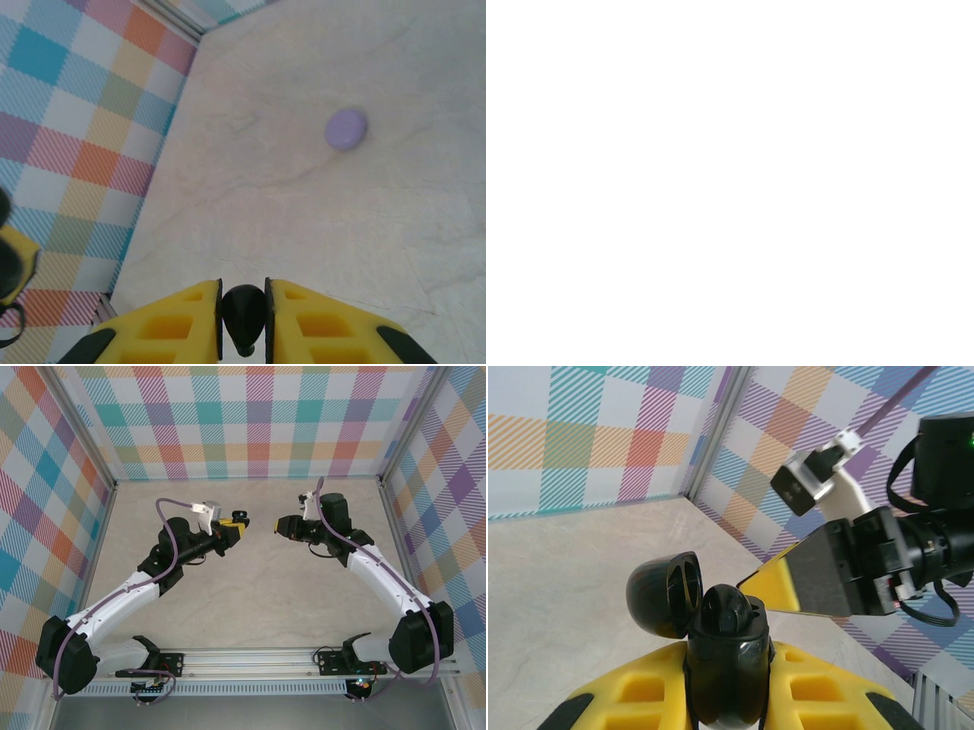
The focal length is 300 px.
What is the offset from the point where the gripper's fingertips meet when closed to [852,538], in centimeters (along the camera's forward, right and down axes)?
(10.7, 8.4, -4.2)

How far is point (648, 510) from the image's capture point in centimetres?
71.3

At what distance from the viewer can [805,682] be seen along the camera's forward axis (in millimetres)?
71

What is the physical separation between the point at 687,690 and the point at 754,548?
77.4 centimetres

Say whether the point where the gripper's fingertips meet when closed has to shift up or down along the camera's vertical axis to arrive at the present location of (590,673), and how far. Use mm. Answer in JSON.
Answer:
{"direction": "down", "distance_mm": 118}

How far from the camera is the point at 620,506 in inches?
26.67

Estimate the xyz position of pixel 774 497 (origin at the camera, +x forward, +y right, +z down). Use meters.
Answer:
(0.773, 0.124, -0.133)

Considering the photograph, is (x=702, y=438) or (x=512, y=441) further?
(x=702, y=438)

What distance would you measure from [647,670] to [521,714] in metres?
0.332

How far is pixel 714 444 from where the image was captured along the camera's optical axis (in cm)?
81.2

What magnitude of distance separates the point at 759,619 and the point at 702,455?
809 mm

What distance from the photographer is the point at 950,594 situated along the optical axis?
0.598 m

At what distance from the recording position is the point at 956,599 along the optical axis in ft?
1.950

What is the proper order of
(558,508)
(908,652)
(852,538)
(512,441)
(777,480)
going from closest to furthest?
(852,538)
(777,480)
(512,441)
(558,508)
(908,652)

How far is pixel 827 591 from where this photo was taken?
18.7 centimetres

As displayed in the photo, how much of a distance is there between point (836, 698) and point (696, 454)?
0.822 metres

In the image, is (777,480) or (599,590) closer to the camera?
(777,480)

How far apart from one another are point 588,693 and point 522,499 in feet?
1.912

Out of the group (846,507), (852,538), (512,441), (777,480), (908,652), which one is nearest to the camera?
(852,538)

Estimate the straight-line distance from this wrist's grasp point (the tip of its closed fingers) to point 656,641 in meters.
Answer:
0.375

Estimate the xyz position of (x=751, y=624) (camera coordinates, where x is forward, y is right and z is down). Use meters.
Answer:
(0.075, 0.006, 0.019)

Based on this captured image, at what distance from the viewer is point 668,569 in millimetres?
81

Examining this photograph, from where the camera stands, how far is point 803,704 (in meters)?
0.060

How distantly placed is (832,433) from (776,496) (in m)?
0.195

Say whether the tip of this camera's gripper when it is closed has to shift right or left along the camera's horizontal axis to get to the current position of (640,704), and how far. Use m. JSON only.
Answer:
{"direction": "left", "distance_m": 0.018}

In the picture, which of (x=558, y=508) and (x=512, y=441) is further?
(x=558, y=508)

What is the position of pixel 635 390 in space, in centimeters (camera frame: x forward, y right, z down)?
(56.2, -17.4, -30.1)
